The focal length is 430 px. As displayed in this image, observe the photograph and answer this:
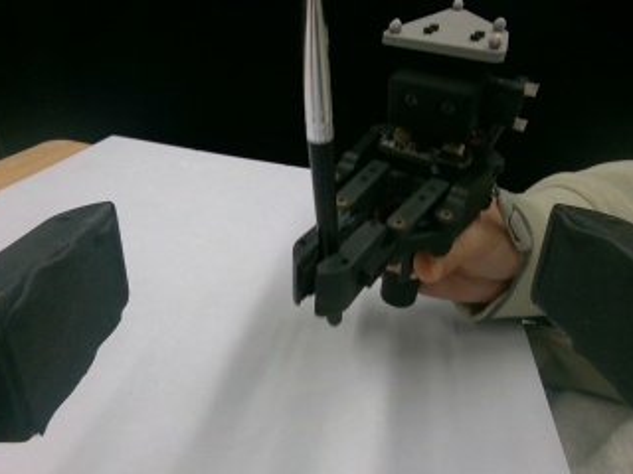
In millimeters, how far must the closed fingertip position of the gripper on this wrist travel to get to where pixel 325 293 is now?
46

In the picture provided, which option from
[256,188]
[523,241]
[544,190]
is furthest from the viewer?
[256,188]

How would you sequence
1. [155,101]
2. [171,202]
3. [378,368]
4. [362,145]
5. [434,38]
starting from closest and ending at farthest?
[434,38], [362,145], [378,368], [171,202], [155,101]

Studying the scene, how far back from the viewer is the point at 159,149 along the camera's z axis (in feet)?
1.840

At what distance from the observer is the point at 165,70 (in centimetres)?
101.2

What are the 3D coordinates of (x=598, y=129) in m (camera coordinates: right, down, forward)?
(0.509, -0.195, 0.793)

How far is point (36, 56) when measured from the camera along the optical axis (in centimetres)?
112.8

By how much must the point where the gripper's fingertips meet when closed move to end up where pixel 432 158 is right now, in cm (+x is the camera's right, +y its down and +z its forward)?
(5.2, -4.5, 10.4)

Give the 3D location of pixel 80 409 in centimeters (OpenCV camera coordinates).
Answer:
(-12.8, 9.4, 22.5)

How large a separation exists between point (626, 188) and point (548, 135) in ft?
1.883

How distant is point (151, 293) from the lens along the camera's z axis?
1.025 feet

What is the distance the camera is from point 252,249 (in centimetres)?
37.8

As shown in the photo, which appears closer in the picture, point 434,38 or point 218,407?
point 434,38

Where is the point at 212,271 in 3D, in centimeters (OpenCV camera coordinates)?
(-8.5, 2.8, 34.5)

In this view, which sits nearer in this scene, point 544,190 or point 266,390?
point 266,390

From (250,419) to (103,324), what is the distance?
7.07 inches

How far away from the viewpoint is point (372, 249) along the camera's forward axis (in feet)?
0.564

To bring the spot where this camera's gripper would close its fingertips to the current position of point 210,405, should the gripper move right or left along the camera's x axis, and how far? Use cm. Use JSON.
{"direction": "left", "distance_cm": 6.5}

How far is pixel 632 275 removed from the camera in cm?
6.8

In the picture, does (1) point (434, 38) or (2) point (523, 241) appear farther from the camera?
(2) point (523, 241)

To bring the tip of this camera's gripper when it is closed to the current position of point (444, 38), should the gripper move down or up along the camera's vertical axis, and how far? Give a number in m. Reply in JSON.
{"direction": "up", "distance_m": 0.097}

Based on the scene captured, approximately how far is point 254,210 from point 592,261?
1.260ft

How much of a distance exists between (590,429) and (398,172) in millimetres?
212

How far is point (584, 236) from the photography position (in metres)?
0.077

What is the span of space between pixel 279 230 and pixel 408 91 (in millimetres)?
227

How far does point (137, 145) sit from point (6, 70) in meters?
0.925

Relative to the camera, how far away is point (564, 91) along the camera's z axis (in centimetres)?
78.3
